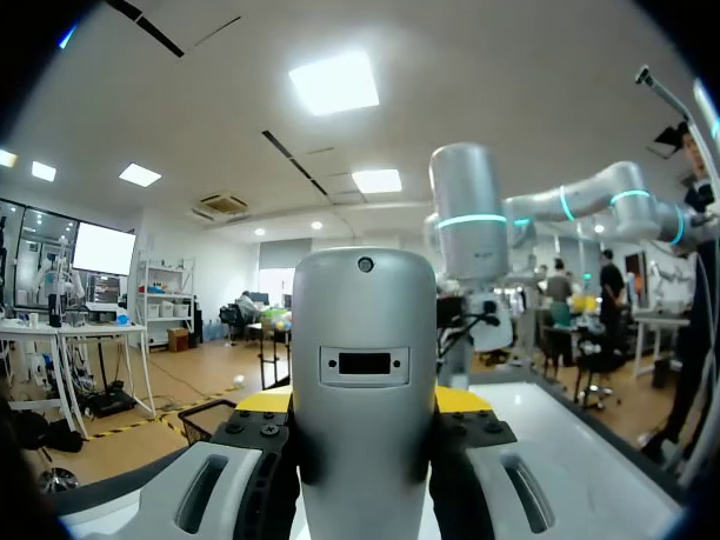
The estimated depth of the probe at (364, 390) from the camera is 0.07 m.
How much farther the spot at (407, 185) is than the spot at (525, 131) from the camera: 1.58 m.
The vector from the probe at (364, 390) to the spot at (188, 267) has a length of 5.34 m.
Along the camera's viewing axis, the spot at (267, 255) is 5.69 m out.
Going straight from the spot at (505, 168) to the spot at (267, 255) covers 5.18 m.
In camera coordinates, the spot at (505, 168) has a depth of 2.60 m.
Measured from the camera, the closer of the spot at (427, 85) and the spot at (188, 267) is the spot at (427, 85).
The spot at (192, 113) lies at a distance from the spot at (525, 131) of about 3.23 m.
